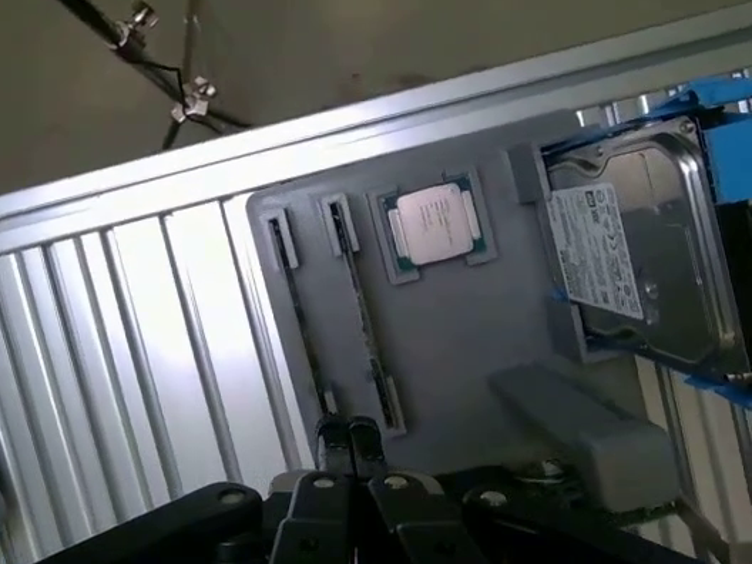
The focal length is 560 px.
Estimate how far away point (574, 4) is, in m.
1.161
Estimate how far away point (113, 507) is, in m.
0.360
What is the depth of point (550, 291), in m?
0.337
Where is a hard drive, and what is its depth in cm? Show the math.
Pixel: (635, 221)
Endpoints: (633, 131), (675, 367)
Apparent size = sqrt((675 - 633)^2 + (367 - 131)^2) = 240 px
Physical size: about 9.9 cm
Depth = focal length * physical size / apparent size = 560 * 9.9 / 240 = 23.1 cm
